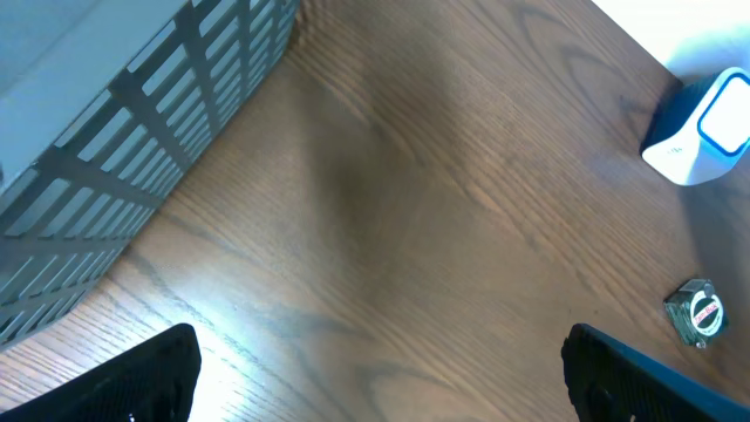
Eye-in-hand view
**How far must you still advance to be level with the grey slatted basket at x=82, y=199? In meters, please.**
Approx. 0.097 metres.

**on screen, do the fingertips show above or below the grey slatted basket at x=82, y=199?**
Below.

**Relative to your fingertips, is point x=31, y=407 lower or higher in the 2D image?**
Lower.

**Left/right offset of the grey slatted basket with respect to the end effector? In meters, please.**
Left: 0.144 metres.

